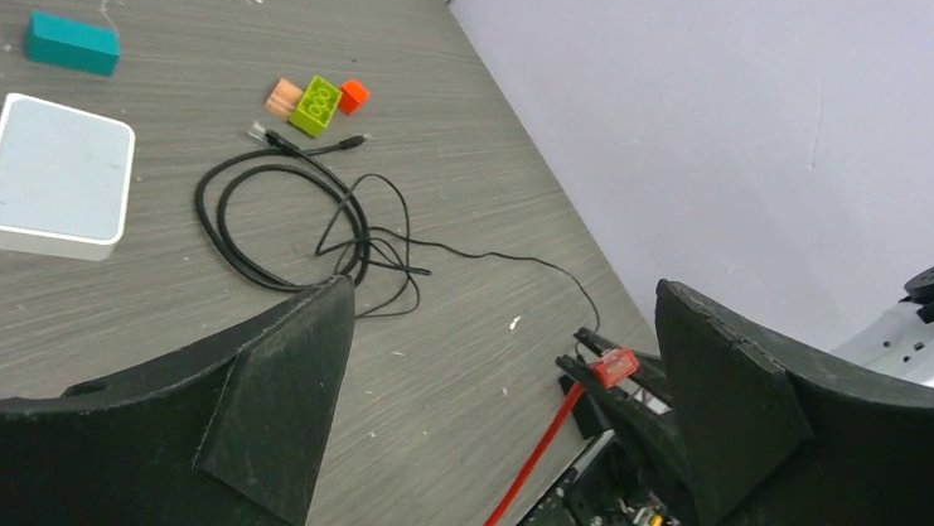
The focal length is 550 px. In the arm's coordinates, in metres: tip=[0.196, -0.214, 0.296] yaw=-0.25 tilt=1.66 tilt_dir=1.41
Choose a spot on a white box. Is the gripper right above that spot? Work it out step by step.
White box: at (54, 186)
Spot straight below the gripper: below the picture
Gap right in the picture ≈ -0.146 m
Gap up in the picture ≈ 0.163 m
Picture right, in the arm's axes = (cos(yaw), sin(yaw)) = (cos(-0.25), sin(-0.25)) = (0.969, -0.247)
Picture up, in the arm's axes = (-sin(yaw), cos(yaw)) = (0.247, 0.969)
Move = gap right × picture right + gap up × picture up = -0.146 × (0.969, -0.247) + 0.163 × (0.247, 0.969) = (-0.101, 0.194) m
New position = tip + move = (0.196, -0.214) + (-0.101, 0.194) = (0.095, -0.020) m
Distance to move = √((-0.101)² + 0.194²) = 0.219 m
Lined up (within 0.02 m)? 0.219 ≥ 0.02, so no
